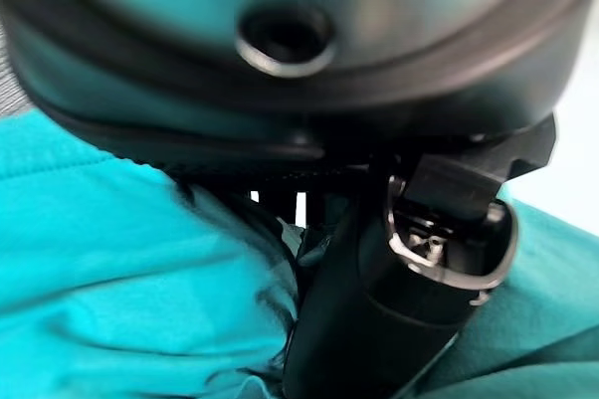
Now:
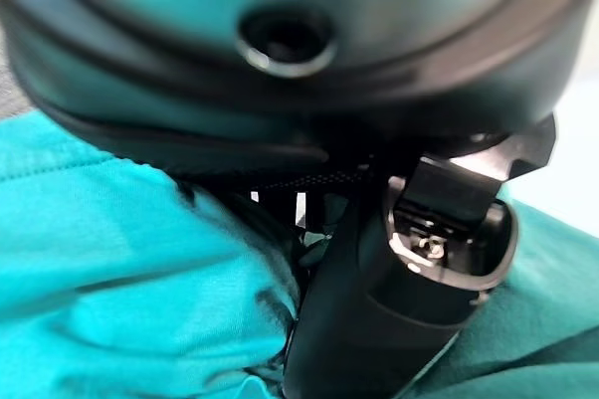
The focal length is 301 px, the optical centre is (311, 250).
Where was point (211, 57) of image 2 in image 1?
on the gripper
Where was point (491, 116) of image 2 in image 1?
on the gripper
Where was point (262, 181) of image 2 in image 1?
on the gripper
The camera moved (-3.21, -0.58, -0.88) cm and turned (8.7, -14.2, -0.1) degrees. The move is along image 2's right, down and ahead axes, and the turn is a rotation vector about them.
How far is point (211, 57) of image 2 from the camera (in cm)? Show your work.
Same point in image 1: it moves with the camera, so can't triangulate
Depth ≈ 4.3 cm
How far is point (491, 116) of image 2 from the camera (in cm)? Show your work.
Same point in image 1: it moves with the camera, so can't triangulate
Depth ≈ 5.2 cm
